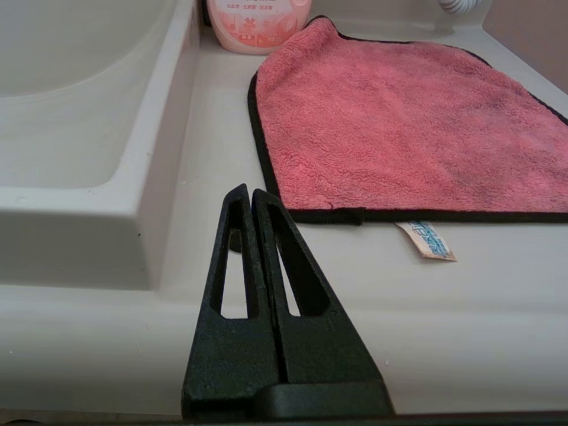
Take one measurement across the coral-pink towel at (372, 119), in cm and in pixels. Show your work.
Actual size ≈ 27.8 cm
Edges: (251, 119), (566, 119)
Size in the image = 566 - 251 = 315 px
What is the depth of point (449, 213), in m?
0.24
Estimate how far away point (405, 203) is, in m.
0.25
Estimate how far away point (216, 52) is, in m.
0.40
